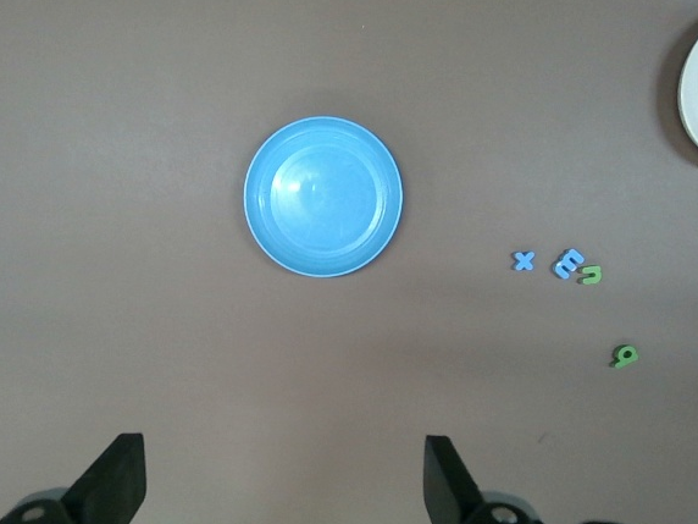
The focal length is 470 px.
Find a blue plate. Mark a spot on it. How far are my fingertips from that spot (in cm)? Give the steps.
Where the fingertips would meet: at (284, 462), depth ≈ 16.4 cm
Blue plate: at (323, 197), depth ≈ 61.3 cm
Ahead = object depth - fingertip depth = 61.3 - 16.4 = 44.9 cm
Right of the fingertips ≈ 2.3 cm
Down from the fingertips ≈ -17.4 cm
Distance = sqrt(ahead^2 + right^2 + down^2) = sqrt(44.9^2 + 2.3^2 + (-17.4)^2) = 48.2 cm
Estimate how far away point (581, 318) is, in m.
0.636
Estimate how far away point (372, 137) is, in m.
0.581
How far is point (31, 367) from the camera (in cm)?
66.2
